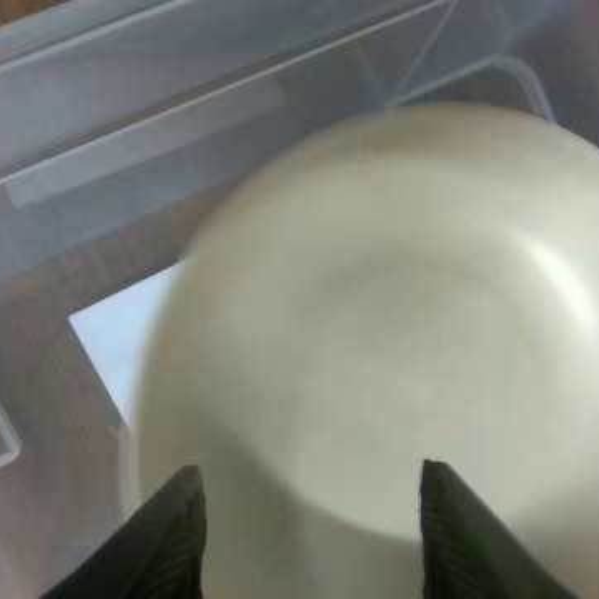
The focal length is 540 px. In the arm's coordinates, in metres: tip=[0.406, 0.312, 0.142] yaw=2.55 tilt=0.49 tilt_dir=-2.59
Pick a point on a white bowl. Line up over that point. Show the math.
White bowl: at (446, 301)
Going straight down, the gripper lands at: (238, 397)
Offset right in the picture: about 0.087 m
Offset up in the picture: about 0.036 m
Picture right, in the arm's axes = (cos(yaw), sin(yaw)) = (cos(2.55), sin(2.55)) = (-0.830, 0.558)
Picture up, in the arm's axes = (-sin(yaw), cos(yaw)) = (-0.558, -0.830)
Move = offset right * picture right + offset up * picture up = 0.087 * (-0.830, 0.558) + 0.036 * (-0.558, -0.830) = (-0.092, 0.019) m
Target = tip + move = (0.406, 0.312) + (-0.092, 0.019) = (0.314, 0.331) m
Length of the move = sqrt((-0.092)^2 + 0.019^2) = 0.094 m
Lined up already (within 0.02 m)? 0.094 >= 0.02, so no
